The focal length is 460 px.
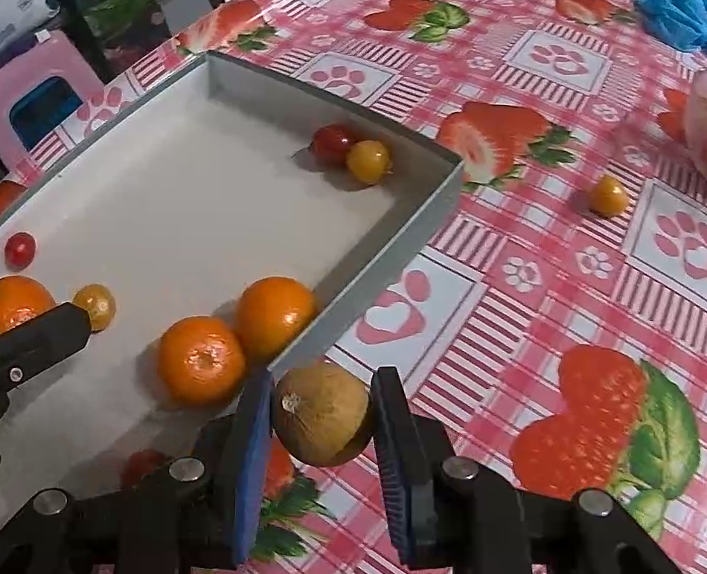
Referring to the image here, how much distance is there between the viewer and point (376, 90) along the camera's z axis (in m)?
0.295

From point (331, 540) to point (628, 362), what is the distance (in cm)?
14.9

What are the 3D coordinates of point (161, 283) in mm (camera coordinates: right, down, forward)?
(-101, -1, 227)

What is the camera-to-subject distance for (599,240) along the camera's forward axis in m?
0.214

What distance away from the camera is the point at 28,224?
24.7cm

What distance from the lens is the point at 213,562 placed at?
6.3cm

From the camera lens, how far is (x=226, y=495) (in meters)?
0.070

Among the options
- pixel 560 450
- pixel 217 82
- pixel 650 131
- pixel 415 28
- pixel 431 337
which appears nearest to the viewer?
pixel 560 450

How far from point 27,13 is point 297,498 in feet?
3.695

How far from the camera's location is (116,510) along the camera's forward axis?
0.066 m

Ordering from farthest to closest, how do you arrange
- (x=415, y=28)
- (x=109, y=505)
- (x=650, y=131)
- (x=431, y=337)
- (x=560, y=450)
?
(x=415, y=28) > (x=650, y=131) > (x=431, y=337) > (x=560, y=450) > (x=109, y=505)

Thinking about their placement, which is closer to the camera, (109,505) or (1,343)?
(109,505)

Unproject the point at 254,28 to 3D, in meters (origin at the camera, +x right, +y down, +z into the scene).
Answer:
(-0.083, -0.225, 0.345)

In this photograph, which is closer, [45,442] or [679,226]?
[45,442]

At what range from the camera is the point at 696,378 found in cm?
16.9

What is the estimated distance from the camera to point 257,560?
0.516 ft

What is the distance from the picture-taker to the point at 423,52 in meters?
0.315

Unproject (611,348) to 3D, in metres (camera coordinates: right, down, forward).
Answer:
(0.118, 0.029, 0.184)

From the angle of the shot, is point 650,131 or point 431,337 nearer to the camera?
point 431,337

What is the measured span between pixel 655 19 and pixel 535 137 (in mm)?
247

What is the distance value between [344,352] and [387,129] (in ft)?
0.378

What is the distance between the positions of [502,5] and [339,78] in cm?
19.0

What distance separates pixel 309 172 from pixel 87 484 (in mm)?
205
